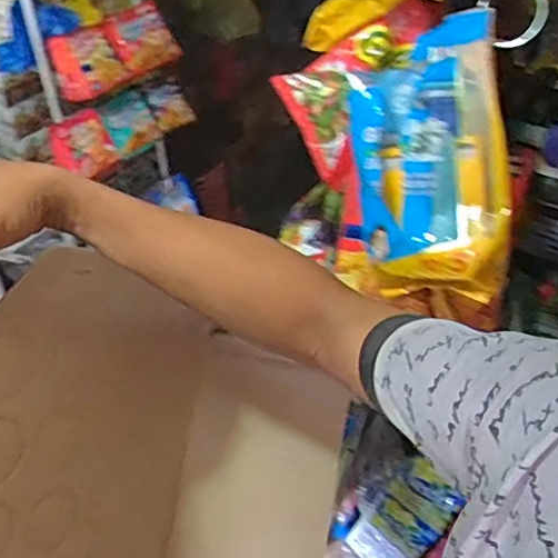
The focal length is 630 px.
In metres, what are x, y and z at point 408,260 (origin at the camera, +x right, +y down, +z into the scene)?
(0.113, -0.016, 0.551)

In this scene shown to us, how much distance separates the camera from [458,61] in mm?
519

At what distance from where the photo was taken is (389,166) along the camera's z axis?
1.814ft

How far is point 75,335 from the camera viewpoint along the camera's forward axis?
0.519 m

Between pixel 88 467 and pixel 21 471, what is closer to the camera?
pixel 21 471

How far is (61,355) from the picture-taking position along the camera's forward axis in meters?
0.517

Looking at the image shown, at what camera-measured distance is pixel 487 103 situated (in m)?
0.518

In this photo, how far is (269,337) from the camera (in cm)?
47.3

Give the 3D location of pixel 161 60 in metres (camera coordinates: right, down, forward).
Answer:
(-0.264, -0.491, 1.422)

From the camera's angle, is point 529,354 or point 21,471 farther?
point 21,471

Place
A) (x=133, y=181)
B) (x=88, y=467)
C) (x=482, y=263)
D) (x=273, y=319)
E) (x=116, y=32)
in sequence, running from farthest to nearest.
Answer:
(x=133, y=181) → (x=116, y=32) → (x=88, y=467) → (x=482, y=263) → (x=273, y=319)

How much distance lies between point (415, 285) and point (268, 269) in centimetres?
16.4

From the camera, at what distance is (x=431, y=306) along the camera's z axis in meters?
0.613

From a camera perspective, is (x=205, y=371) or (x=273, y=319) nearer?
(x=273, y=319)

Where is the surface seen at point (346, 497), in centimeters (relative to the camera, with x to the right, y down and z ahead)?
(11.2, 36.4, 104.6)

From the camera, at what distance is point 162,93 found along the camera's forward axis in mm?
1497

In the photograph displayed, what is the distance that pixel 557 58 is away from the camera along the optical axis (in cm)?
56.2

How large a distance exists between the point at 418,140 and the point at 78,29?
979 millimetres

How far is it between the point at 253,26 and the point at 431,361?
86.91 inches

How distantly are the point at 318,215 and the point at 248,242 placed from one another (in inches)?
8.11

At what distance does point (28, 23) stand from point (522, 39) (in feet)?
3.380

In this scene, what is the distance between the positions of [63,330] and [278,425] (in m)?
0.271

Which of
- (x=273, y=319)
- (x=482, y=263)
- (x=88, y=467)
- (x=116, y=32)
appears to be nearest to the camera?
(x=273, y=319)
